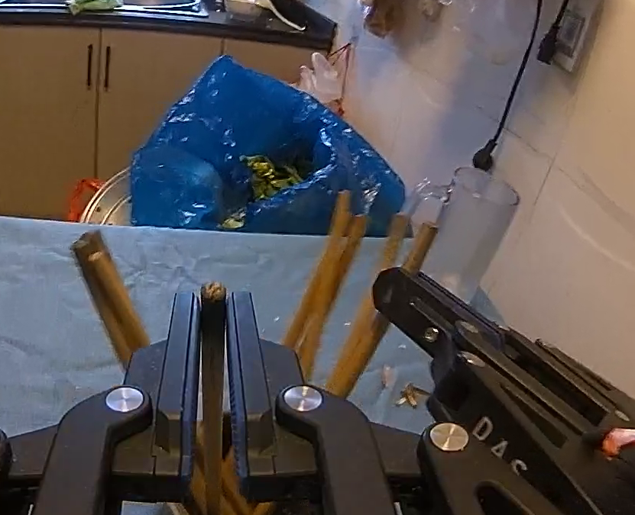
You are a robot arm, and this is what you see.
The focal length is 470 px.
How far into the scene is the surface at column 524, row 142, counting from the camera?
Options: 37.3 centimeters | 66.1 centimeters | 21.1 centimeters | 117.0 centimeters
66.1 centimeters
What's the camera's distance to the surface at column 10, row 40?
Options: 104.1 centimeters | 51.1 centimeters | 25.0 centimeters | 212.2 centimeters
104.1 centimeters
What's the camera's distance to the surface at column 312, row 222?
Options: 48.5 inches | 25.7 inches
25.7 inches
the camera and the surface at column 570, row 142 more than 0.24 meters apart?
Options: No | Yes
Yes
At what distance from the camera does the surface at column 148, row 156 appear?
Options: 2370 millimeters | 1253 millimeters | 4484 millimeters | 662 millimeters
662 millimeters
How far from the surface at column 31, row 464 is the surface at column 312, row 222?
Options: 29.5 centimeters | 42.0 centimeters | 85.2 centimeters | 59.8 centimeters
59.8 centimeters
